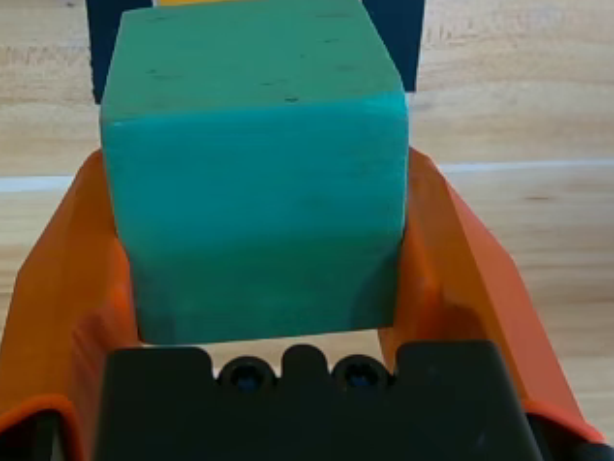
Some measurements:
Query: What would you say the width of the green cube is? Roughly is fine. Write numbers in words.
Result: four centimetres
